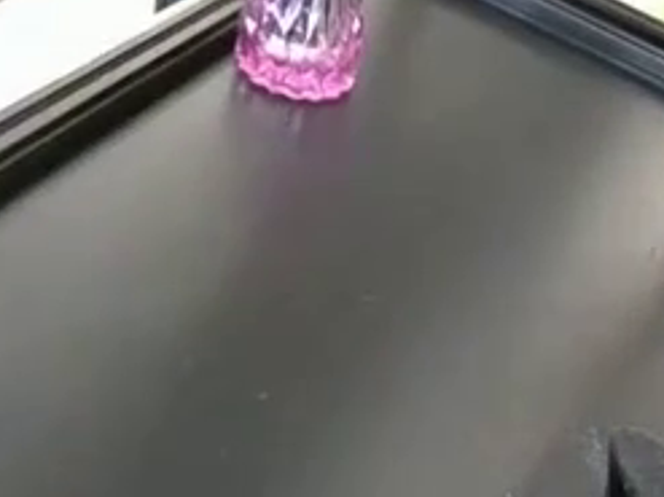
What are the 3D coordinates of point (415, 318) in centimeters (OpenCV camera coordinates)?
(3.9, 3.2, 40.2)

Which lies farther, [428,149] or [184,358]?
[428,149]

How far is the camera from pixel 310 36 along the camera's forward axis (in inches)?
19.27

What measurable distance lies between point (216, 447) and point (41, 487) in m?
0.06

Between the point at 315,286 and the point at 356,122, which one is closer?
the point at 315,286

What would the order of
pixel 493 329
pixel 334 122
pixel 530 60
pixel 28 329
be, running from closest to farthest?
1. pixel 28 329
2. pixel 493 329
3. pixel 334 122
4. pixel 530 60

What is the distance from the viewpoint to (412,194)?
468 millimetres

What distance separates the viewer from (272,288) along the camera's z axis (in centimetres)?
40.0

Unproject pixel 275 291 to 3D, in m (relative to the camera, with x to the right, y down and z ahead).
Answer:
(-0.023, 0.019, 0.399)

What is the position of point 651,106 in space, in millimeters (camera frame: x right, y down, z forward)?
(225, -102, 593)

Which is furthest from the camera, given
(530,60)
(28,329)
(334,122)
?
(530,60)

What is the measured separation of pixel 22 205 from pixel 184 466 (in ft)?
0.49

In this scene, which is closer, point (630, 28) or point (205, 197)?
point (205, 197)

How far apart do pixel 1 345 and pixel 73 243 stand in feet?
0.20

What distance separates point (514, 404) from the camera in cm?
37.3

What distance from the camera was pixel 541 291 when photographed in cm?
43.0

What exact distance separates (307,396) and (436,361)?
0.201 ft

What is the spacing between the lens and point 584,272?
1.468 feet

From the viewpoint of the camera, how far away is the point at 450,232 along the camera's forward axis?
45.1 centimetres

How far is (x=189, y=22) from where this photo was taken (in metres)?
0.52

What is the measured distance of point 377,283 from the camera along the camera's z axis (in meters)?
0.41

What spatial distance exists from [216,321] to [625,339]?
0.20m

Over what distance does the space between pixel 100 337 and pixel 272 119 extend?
173 millimetres
